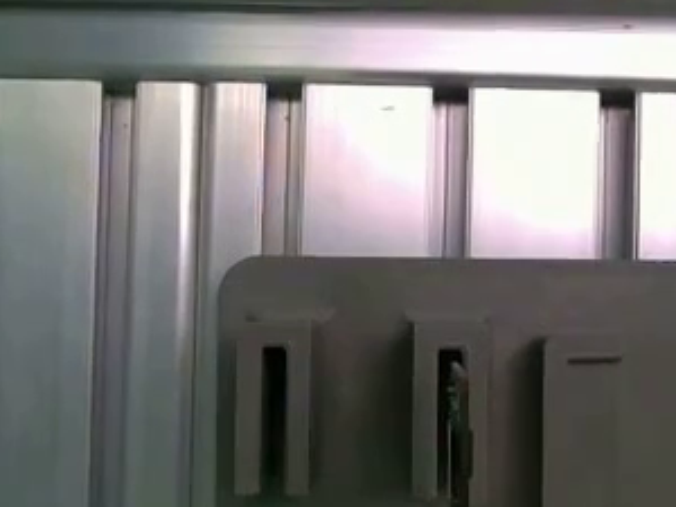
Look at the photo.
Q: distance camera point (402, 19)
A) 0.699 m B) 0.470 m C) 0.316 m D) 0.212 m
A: D
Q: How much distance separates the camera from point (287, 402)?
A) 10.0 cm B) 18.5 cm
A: B
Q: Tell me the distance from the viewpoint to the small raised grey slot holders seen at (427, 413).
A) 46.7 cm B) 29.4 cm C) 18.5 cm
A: C
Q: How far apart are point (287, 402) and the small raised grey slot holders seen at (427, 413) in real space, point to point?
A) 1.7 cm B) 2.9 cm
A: B
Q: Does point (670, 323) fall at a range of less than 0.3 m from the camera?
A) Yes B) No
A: A
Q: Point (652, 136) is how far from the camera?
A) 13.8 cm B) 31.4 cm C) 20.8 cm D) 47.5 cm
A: C
